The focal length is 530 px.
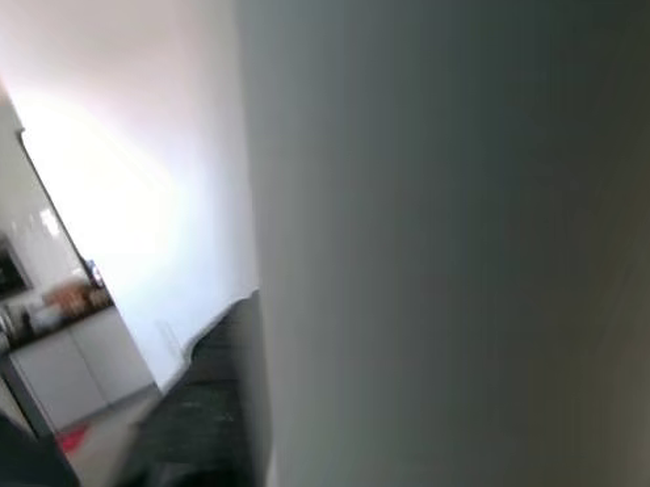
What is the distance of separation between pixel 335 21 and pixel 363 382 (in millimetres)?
39

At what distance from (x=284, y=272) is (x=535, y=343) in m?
0.03

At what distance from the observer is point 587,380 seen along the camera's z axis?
57 mm

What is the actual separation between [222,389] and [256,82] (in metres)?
0.04

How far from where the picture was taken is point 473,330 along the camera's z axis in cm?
5.6

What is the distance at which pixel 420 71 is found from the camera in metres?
0.05

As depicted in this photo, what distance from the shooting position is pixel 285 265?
0.06 m

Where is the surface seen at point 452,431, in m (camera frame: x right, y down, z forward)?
(0.015, 0.022, 0.061)

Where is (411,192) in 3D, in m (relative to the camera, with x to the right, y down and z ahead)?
(0.009, -0.005, 0.053)

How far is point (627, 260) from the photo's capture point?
2.06 inches

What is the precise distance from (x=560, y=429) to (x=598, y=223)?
0.03 meters

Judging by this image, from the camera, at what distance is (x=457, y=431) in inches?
2.39

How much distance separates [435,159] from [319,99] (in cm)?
1.3

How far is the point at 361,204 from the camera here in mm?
55

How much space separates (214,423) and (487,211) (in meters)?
0.04

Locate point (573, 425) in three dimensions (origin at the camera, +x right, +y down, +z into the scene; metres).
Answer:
(0.028, 0.021, 0.059)

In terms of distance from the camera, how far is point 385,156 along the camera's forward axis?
0.05 metres

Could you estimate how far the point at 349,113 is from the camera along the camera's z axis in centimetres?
5.2
